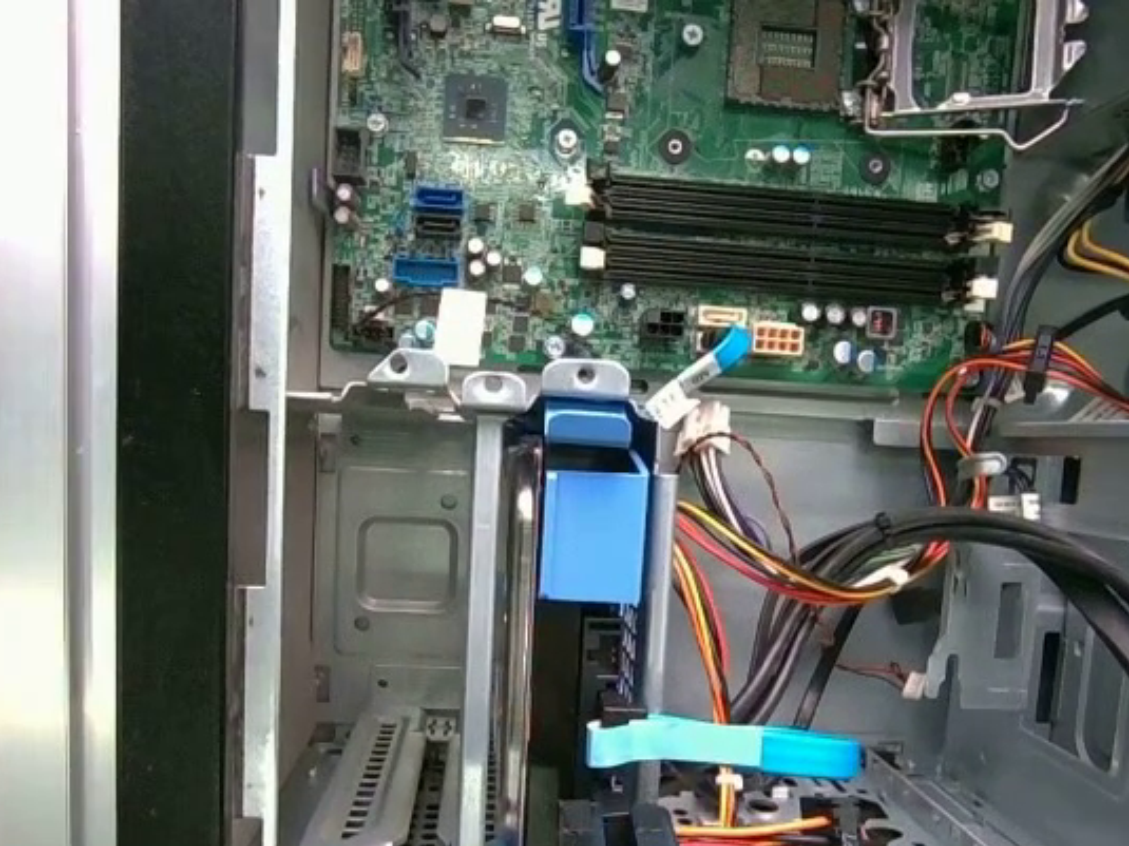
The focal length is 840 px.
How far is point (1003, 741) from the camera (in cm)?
29.7
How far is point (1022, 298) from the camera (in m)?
0.31
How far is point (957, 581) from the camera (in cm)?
28.0
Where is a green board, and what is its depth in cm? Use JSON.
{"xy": [672, 83], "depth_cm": 29.7}
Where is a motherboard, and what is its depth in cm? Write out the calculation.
Position in the image: (648, 174)
Edge pixels: (330, 195), (997, 195)
Size in pixels = 997 - 330 = 667 px
Physical size ~ 24.3 cm
Depth = focal length * physical size / size in pixels = 840 * 24.3 / 667 = 30.6 cm
